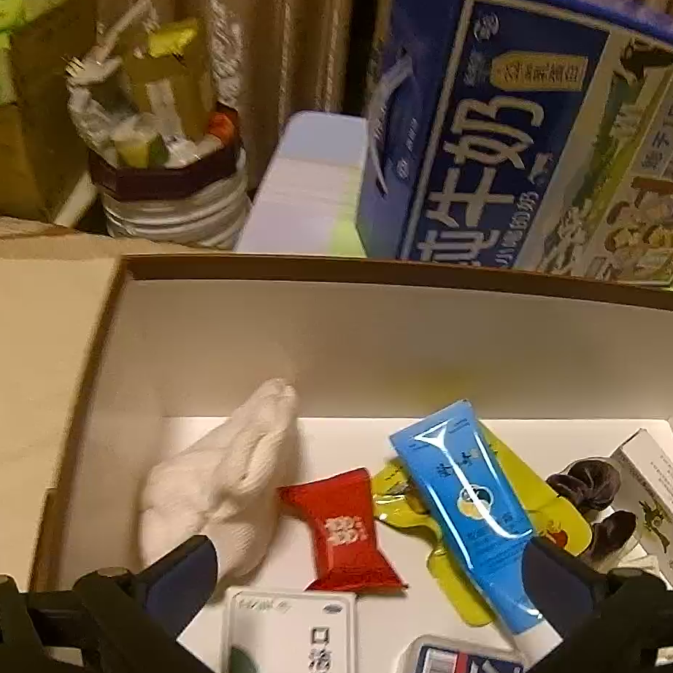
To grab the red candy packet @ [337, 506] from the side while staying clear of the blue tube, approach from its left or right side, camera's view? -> left
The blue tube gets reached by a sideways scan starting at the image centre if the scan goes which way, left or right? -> right
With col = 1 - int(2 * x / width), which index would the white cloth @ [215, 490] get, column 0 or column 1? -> column 1
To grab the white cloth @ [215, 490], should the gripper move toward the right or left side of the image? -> left
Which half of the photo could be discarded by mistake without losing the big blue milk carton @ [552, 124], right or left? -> left
